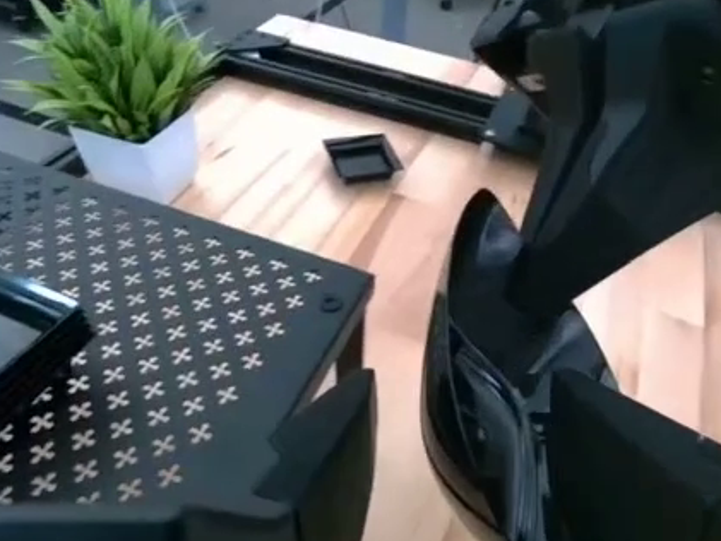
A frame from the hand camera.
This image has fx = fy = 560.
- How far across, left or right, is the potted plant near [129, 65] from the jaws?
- 20.5 centimetres left, approximately.
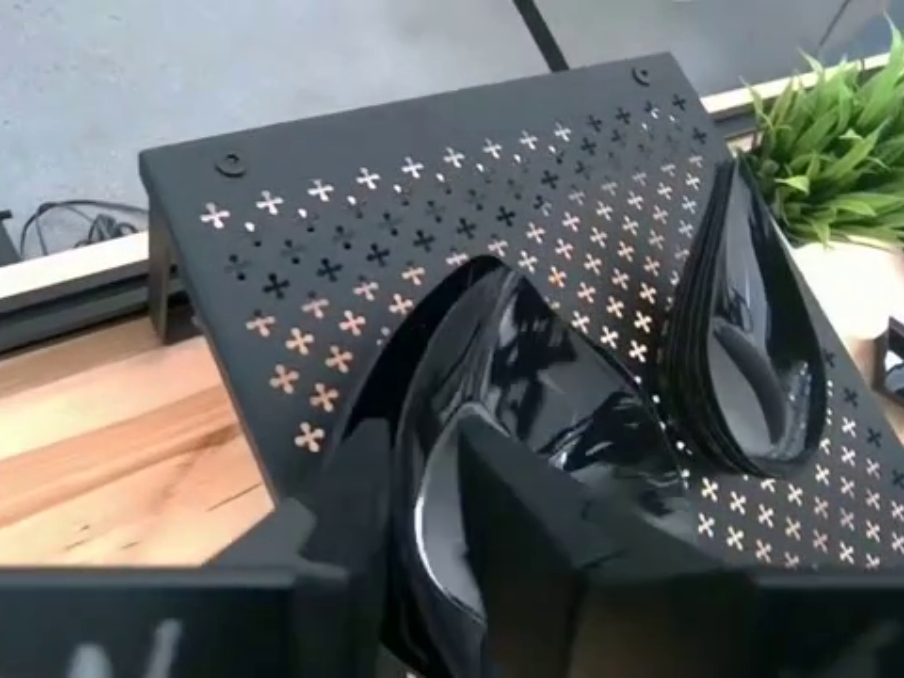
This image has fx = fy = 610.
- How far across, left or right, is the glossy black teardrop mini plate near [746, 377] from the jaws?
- 10.0 centimetres right, approximately.
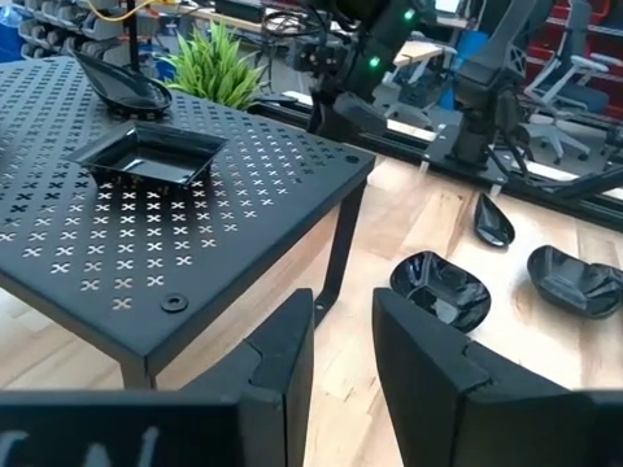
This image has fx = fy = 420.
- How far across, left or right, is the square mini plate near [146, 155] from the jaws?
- 10.3 centimetres left, approximately.
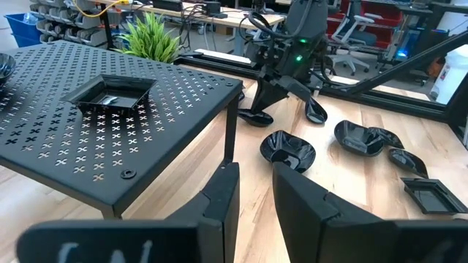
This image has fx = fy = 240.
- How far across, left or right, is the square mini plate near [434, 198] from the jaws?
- 27.3 centimetres right, approximately.
